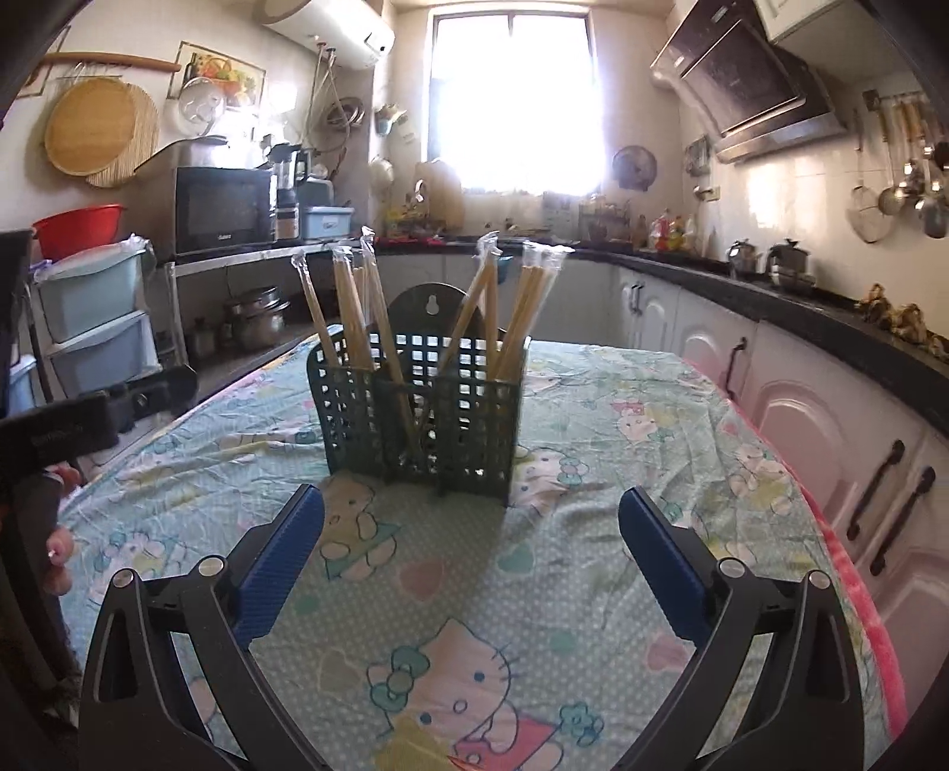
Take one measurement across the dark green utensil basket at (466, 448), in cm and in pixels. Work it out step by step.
Actual size: about 13.3 cm
Opposite edges: (401, 480), (420, 335)
Size in the image = sqrt((420 - 401)^2 + (480 - 335)^2) = 146 px
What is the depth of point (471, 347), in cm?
32.1
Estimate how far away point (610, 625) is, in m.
0.18
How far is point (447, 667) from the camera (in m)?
0.16
